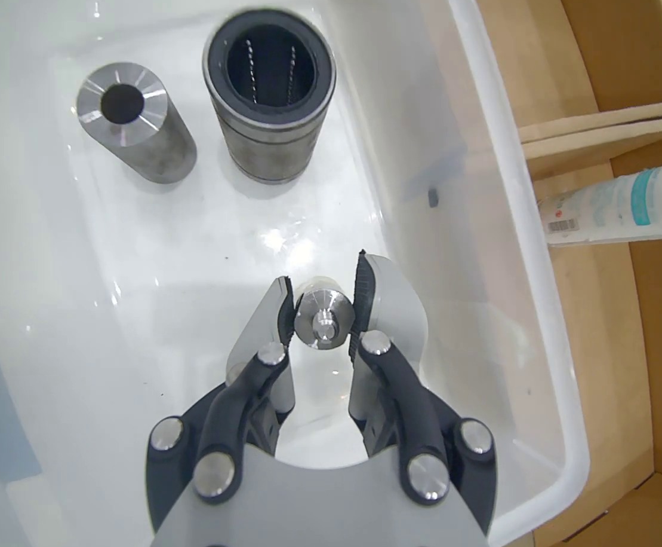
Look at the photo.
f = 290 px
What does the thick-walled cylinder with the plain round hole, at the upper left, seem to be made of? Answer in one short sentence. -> It seems to be made of metal.
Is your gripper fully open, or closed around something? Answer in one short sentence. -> It is closed around a small round metal part.
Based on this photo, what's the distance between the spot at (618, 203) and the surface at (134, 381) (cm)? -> Close to 29.9 centimeters.
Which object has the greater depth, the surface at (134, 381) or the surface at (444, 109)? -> I'd go with the surface at (134, 381).
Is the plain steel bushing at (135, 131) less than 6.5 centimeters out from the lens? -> No
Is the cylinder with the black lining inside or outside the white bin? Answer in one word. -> Inside
